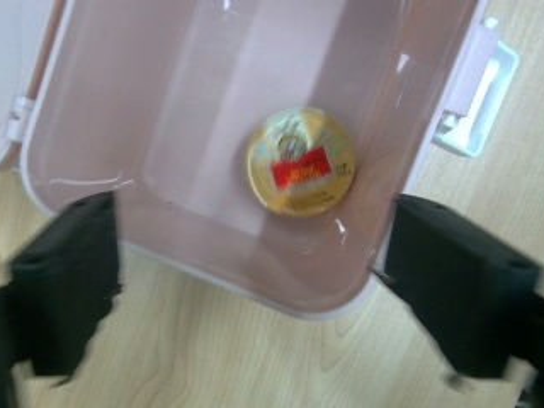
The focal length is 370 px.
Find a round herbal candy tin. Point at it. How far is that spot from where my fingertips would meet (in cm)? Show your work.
Where the fingertips would meet: at (250, 228), depth: about 11.4 cm
Round herbal candy tin: at (300, 150), depth: about 25.2 cm
Ahead = object depth - fingertip depth = 25.2 - 11.4 = 13.8 cm
Right of the fingertips: about 4.5 cm
Down from the fingertips: about -4.4 cm
Total distance = sqrt(ahead^2 + right^2 + down^2) = sqrt(13.8^2 + 4.5^2 + (-4.4)^2) = 15.2 cm
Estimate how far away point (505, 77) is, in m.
0.169
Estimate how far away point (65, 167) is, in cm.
18.2
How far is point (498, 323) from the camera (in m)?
0.066
